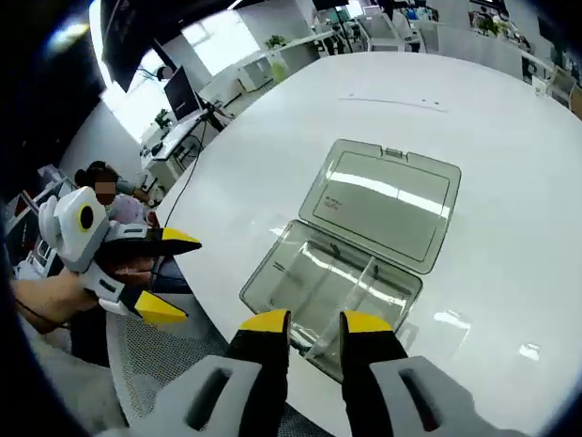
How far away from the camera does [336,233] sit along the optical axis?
209 millimetres

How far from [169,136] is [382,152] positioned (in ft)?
3.478

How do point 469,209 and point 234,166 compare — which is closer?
point 469,209

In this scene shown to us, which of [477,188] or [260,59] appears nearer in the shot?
[477,188]

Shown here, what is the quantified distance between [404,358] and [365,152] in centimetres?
22.3

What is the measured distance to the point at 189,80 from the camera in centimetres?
56.6

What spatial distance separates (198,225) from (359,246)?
36.7 cm

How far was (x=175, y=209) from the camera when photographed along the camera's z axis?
543 mm

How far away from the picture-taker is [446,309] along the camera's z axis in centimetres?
14.4

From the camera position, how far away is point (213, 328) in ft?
0.892

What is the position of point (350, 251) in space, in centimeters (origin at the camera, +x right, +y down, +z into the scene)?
(6.4, 3.5, 20.4)

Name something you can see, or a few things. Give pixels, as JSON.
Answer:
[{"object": "open clear box", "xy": [355, 253]}]

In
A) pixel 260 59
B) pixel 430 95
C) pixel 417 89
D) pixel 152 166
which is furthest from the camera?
pixel 260 59

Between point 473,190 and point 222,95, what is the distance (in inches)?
191.33

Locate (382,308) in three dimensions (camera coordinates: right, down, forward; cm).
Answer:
(9.6, 9.7, 18.0)

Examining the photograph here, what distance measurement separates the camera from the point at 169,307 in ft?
0.442

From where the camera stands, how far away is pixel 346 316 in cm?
9.5

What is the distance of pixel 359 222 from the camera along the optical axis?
0.685ft
